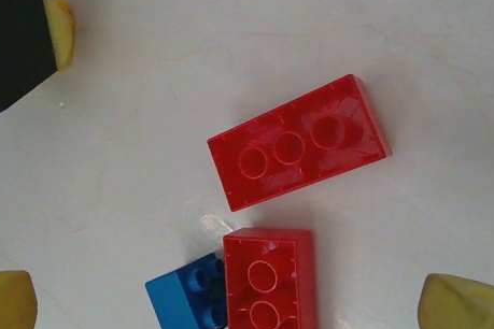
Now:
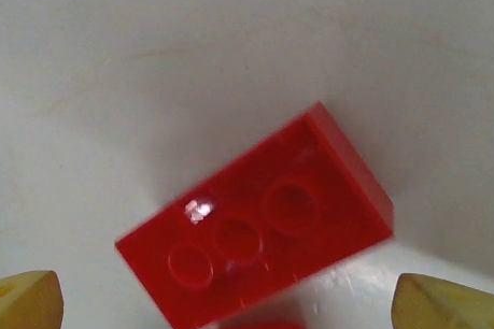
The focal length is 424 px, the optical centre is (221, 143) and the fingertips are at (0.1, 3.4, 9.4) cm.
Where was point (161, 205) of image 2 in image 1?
[245, 121]
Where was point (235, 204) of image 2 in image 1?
[293, 125]
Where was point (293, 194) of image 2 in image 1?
[331, 123]
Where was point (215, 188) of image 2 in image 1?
[283, 113]
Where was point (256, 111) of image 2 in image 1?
[320, 81]
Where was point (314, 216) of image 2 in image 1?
[340, 140]
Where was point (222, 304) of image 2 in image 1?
[267, 191]
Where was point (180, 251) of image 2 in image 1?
[248, 152]
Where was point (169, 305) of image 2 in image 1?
[232, 187]
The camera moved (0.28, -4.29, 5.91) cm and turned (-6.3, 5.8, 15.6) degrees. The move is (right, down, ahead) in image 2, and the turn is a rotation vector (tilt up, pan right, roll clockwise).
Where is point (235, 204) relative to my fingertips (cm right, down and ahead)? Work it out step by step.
Match in image 1: (293, 125)
Lens distortion: small
Corrected for the turn = (293, 125) rotated by (6.3, -5.8, -15.6) degrees = (237, 66)
Shift in y = 66 - 204 = -138 px
Pixels from centre = 66 - 143 = -77 px
Depth = (focal length · move down - pixels from centre · move ahead) / shift = (424 · (-4.29) - (-77) · 5.91) / (-138) = (-1818.96 - (-455.07)) / (-138) = -1363.89 / (-138) = 9.9 cm
Right of the camera = (x - centre x) · depth / focal length = (235 - 221) · 9.9 / 424 = 0.3 cm
Down from the camera = (y - centre y) · depth / focal length = (204 - 143) · 9.9 / 424 = 1.4 cm
Offset = (right, down, depth) - fingertips = (0.3, 1.4, 9.9) - (0.1, 3.4, 9.4) = (0.2, -2.0, 0.5) cm
Between the fingers? maybe
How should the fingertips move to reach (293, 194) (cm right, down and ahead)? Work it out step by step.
Match in image 1: (331, 123)
Lens distortion: small
Corrected for the turn = (331, 123) rotated by (6.3, -5.8, -15.6) degrees = (272, 54)
Shift in y = 54 - 194 = -140 px
Pixels from centre = 54 - 143 = -89 px
Depth = (focal length · move down - pixels from centre · move ahead) / shift = (424 · (-4.29) - (-89) · 5.91) / (-140) = (-1818.96 - (-525.99)) / (-140) = -1292.97 / (-140) = 9.2 cm
Right of the camera = (x - centre x) · depth / focal length = (293 - 221) · 9.2 / 424 = 1.6 cm
Down from the camera = (y - centre y) · depth / focal length = (194 - 143) · 9.2 / 424 = 1.1 cm
Offset = (right, down, depth) - fingertips = (1.6, 1.1, 9.2) - (0.1, 3.4, 9.4) = (1.5, -2.3, -0.2) cm
Between the fingers? no
